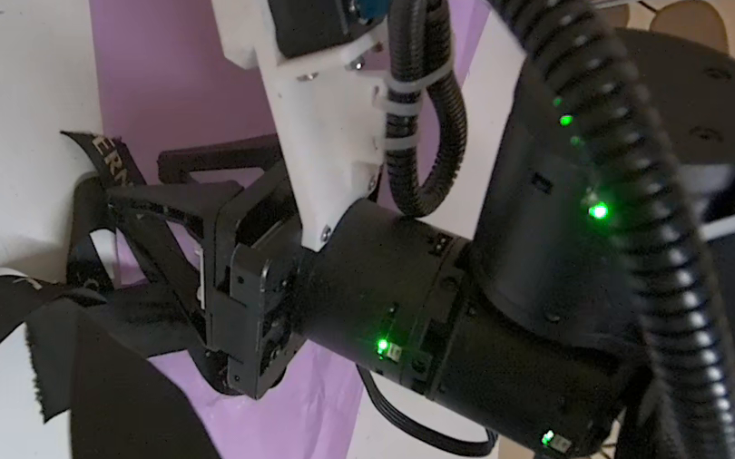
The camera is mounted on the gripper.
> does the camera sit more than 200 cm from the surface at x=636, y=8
No
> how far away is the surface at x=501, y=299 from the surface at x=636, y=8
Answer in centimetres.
~83.7 cm
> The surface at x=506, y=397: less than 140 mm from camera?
No
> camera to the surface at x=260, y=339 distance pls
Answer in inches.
~8.3 in
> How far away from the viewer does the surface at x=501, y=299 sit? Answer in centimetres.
~17.9 cm
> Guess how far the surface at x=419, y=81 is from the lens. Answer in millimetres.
~156 mm
